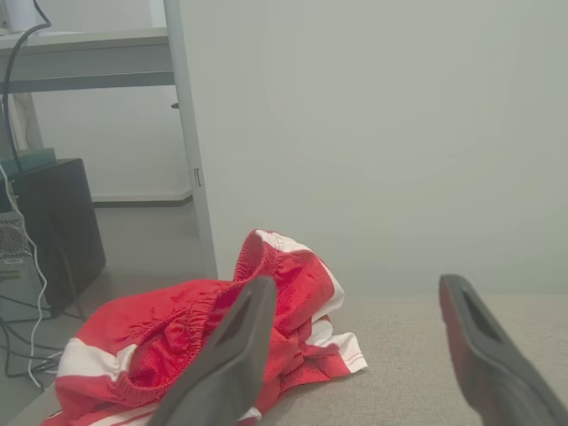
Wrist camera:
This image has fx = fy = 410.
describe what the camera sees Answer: A crumpled red and white garment lies on a light surface by two gripper fingers, with a pale panel, a desk and some cables behind.
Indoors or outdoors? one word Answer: Indoors
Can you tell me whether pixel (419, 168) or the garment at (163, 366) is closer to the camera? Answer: The garment at (163, 366).
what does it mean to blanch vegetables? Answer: Boil briefly, then chill in ice water.
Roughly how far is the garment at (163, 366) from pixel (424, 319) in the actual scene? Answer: About 0.285 m.
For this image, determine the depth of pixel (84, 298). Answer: About 1.657 m.
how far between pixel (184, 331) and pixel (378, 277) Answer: About 0.598 m.
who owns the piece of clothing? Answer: Can't tell from a photo.
